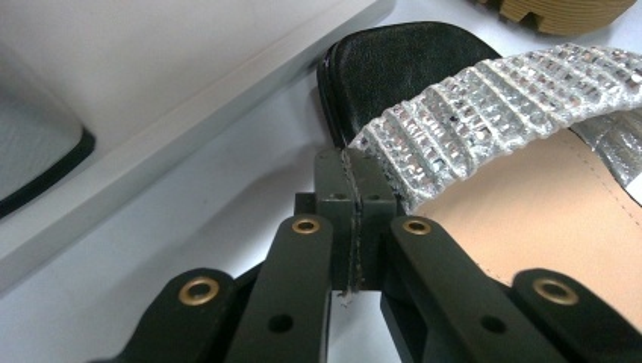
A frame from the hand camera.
[request] How far does the camera sit from the spot at pixel (5,147)?
[reply] roughly 3.1 inches
[request] How far does the camera sit from the spot at pixel (282,82)?
[reply] roughly 5.1 inches
[request] How far does the camera sit from the spot at pixel (121,168)?
[reply] roughly 3.9 inches
[request] How far does the camera sit from the spot at pixel (156,59)?
[reply] roughly 4.7 inches
[request] How far does the camera sit from the spot at pixel (123,144)?
[reply] roughly 4.0 inches
